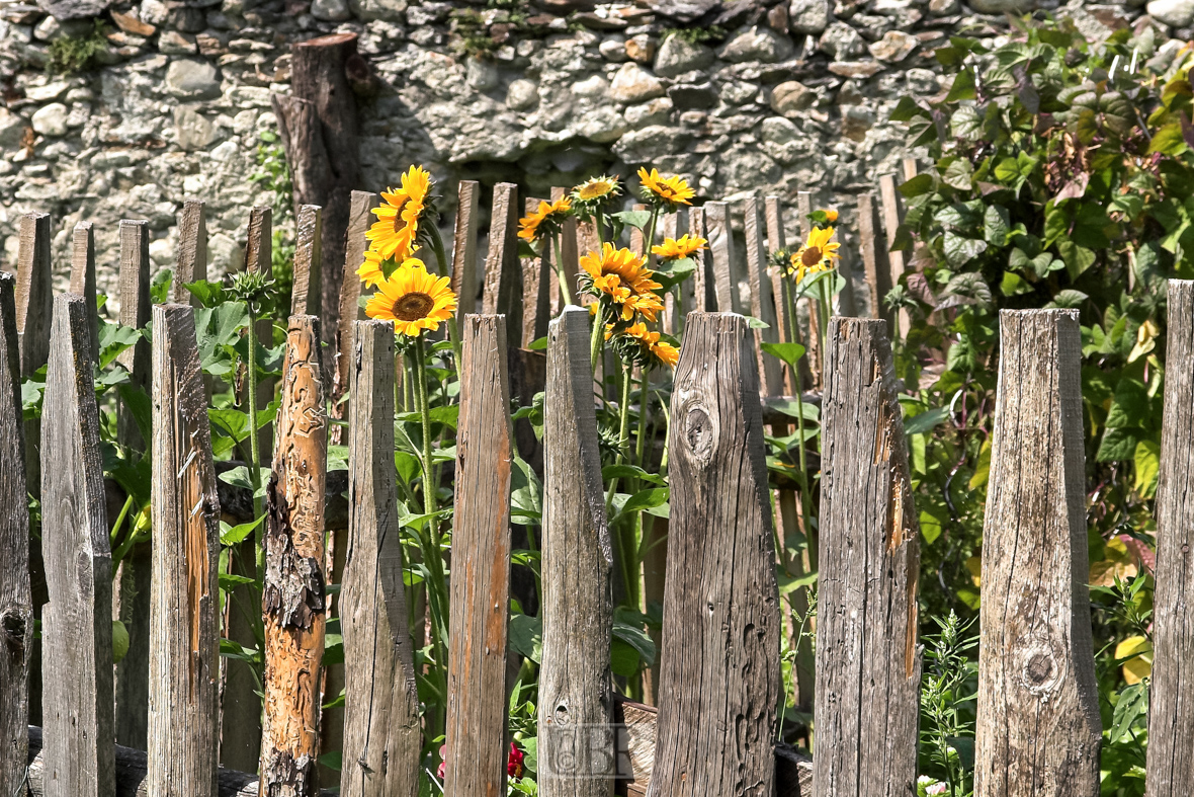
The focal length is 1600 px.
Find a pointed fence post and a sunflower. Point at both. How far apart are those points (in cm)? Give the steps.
Pointed fence post: pixel (86, 279), depth ≈ 255.5 cm
Sunflower: pixel (400, 217), depth ≈ 219.7 cm
Gap in the image plane ≈ 54.9 cm
Depth gap = 255.5 - 219.7 = 35.8 cm
Total distance = √(gap in the image plane² + depth gap²) = √(54.9² + 35.8²) = 65.5 cm
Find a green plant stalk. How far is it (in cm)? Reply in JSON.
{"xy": [561, 270], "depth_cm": 248.4}
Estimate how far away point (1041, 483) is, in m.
1.682
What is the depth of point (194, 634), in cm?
199.7
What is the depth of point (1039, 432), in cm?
168.0
